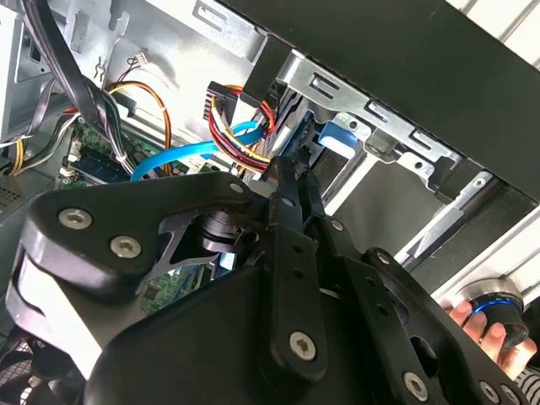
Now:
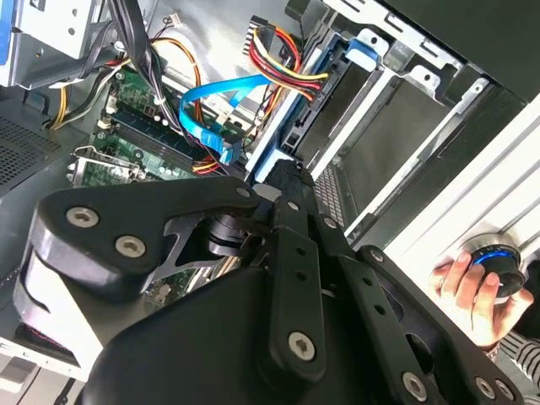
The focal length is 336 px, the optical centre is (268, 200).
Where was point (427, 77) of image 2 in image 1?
[418, 164]
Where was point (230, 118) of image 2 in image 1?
[207, 163]
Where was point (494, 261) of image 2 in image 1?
[496, 309]
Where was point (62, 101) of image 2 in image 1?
[19, 149]
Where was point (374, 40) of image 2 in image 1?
[353, 124]
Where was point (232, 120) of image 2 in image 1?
[209, 164]
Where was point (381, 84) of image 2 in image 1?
[364, 170]
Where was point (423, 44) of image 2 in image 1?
[412, 135]
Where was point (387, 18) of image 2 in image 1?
[368, 106]
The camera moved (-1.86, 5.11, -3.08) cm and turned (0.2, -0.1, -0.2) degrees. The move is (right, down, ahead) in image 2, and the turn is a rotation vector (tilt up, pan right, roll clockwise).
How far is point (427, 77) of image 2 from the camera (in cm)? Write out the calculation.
Same point in image 1: (418, 164)
Lens distortion: small
Corrected for the turn = (418, 164) rotated by (-0.2, 0.1, 0.2) degrees = (419, 166)
Shift in y = 166 - 77 = 89 px
Pixels from centre = 166 - 200 = -34 px
Depth = (focal length * move down - pixels from centre * move ahead) / shift = (336 * 5.11 - (-34) * (-3.08)) / 89 = (1716.96 - 104.72) / 89 = 1612.24 / 89 = 18.1 cm
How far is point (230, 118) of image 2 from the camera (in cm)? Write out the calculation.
Same point in image 1: (207, 163)
Lens distortion: small
Corrected for the turn = (207, 163) rotated by (-0.2, 0.1, 0.2) degrees = (208, 164)
Shift in y = 164 - 118 = 46 px
Pixels from centre = 164 - 200 = -36 px
Depth = (focal length * move down - pixels from centre * move ahead) / shift = (336 * 5.11 - (-36) * (-3.08)) / 46 = (1716.96 - 110.88) / 46 = 1606.08 / 46 = 34.9 cm
